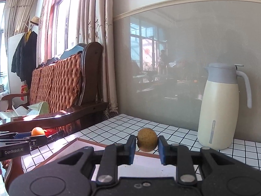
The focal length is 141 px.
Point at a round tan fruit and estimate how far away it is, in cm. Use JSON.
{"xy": [147, 139], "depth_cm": 12.7}
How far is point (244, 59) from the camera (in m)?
0.399
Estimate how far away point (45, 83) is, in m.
1.031
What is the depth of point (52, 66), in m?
0.951
